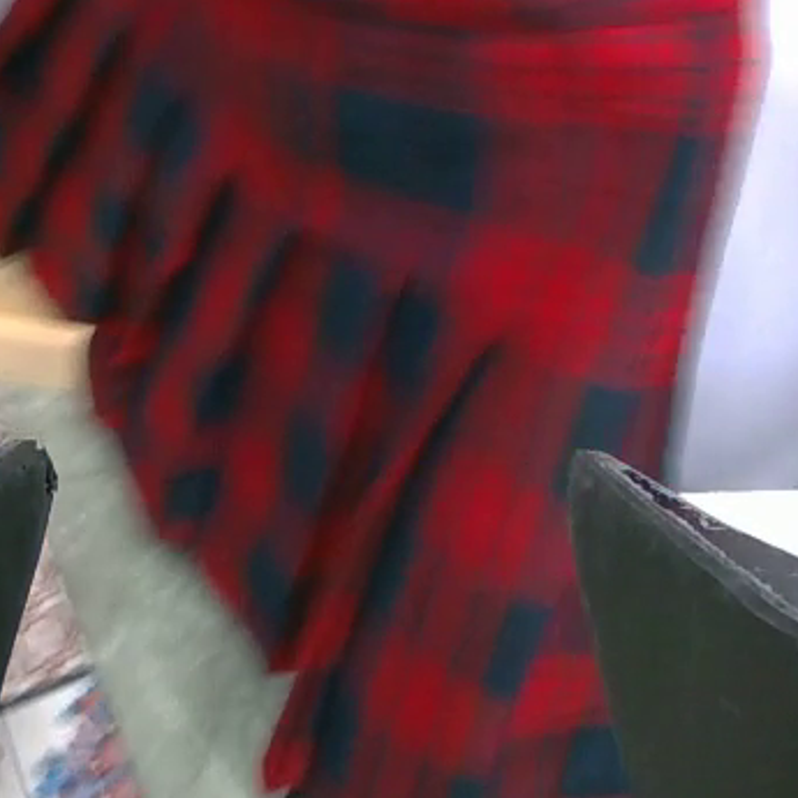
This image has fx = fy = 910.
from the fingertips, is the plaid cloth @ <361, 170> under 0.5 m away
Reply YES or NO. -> YES.
